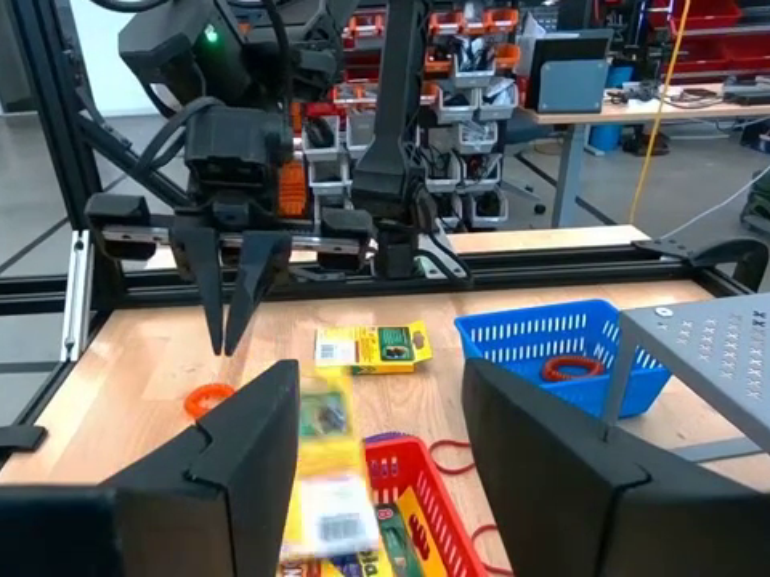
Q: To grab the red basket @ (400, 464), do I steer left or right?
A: I'd say right.
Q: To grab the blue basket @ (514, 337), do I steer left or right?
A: I'd say right.
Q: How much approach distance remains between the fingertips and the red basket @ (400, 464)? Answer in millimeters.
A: The red basket @ (400, 464) is 187 mm ahead.
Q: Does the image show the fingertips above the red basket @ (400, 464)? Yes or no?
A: Yes.
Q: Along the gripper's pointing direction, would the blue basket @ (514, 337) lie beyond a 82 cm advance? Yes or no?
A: No.
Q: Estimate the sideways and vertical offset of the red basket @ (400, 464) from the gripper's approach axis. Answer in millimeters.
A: You'd move 36 mm right and 174 mm down.
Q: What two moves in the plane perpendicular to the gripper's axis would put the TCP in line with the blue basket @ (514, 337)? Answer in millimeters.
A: Go 163 mm right and 159 mm down.
